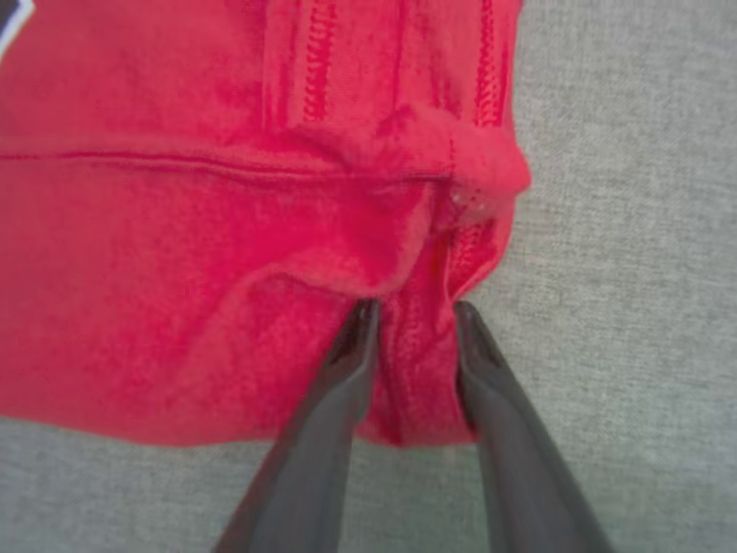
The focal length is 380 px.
Of the point at 476,128 and the garment near 102,268, the shallower in depth is the point at 476,128.
The point at 94,533 and the garment near 102,268 are 7.7 centimetres apart.
Relative to the camera, the point at 213,329 sits at a depth of 9.6 centimetres.
The depth of the point at 147,88 is 9.9 centimetres.
The actual distance between the point at 149,250 and the point at 147,88 is close to 4.2 centimetres.
The point at 619,265 appears at a camera distance of 9.1 centimetres.
